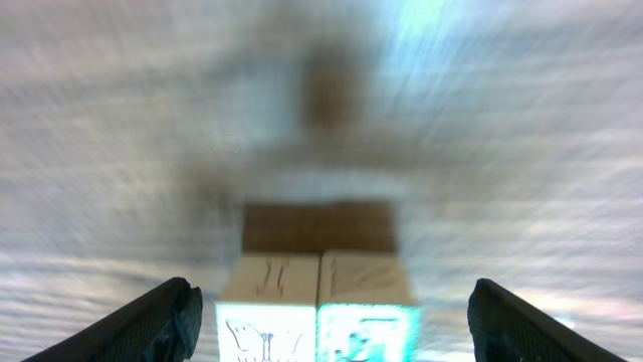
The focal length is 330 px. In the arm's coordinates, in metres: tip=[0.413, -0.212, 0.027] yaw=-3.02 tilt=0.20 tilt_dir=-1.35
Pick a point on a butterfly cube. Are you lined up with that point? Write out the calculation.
Butterfly cube: pixel (266, 305)
Where the gripper would land: (320, 268)
Error right in the picture ≈ -0.017 m
Error up in the picture ≈ -0.007 m
Picture right, in the arm's axes = (cos(yaw), sin(yaw)) = (cos(-3.02), sin(-3.02)) = (-0.993, -0.121)
Picture up, in the arm's axes = (-sin(yaw), cos(yaw)) = (0.121, -0.993)
Move = error right × picture right + error up × picture up = -0.017 × (-0.993, -0.121) + (-0.007) × (0.121, -0.993) = (0.016, 0.009) m
New position = tip + move = (0.413, -0.212) + (0.016, 0.009) = (0.429, -0.203) m
Length of the move = √(0.016² + 0.009²) = 0.018 m
Lined up (within 0.02 m)? 0.018 < 0.02, so yes
